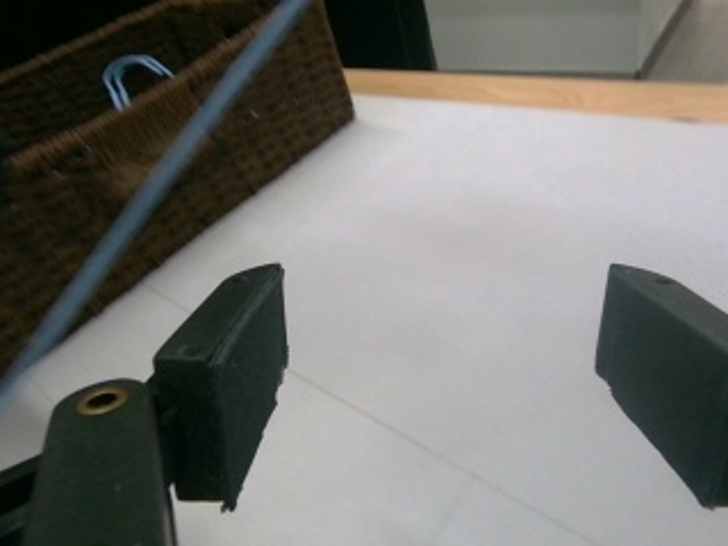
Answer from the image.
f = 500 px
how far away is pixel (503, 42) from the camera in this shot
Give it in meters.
1.722m.

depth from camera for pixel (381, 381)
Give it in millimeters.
252mm.

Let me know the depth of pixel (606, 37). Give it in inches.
59.4in.

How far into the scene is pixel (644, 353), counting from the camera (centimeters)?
8.4cm.

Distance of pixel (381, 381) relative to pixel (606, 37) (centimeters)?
167.4cm.

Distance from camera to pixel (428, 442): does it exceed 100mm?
Yep.

